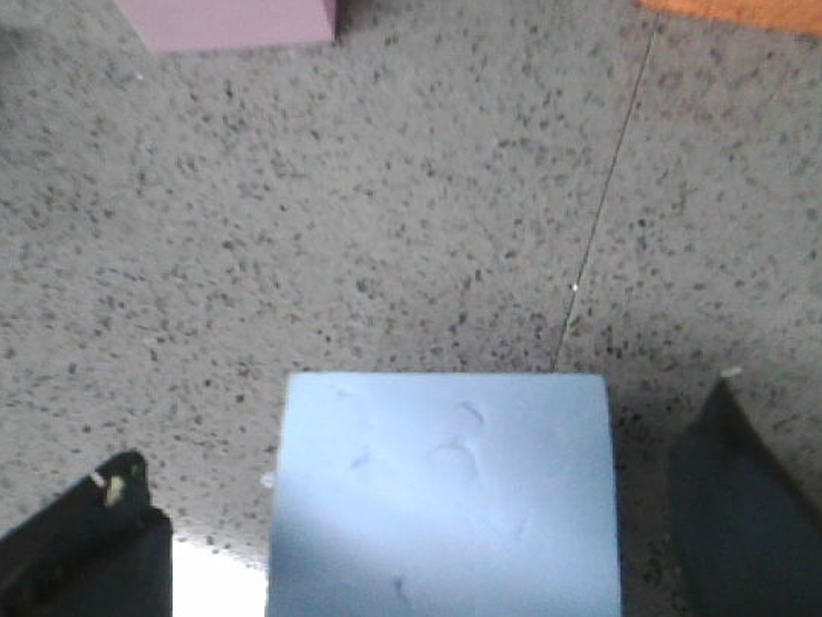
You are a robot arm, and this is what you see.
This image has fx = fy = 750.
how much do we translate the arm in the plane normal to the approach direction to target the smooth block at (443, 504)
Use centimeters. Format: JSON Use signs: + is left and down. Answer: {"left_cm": -0.5, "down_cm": 1.0}
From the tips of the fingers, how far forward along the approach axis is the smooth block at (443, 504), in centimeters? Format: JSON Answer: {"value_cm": 1.3}
